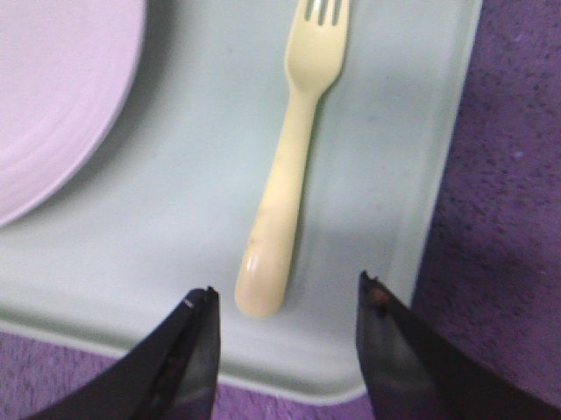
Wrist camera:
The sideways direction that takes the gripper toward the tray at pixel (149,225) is left.
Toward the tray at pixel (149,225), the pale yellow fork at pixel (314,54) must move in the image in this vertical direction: down.
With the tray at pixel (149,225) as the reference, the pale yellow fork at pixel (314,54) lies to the right in the picture.
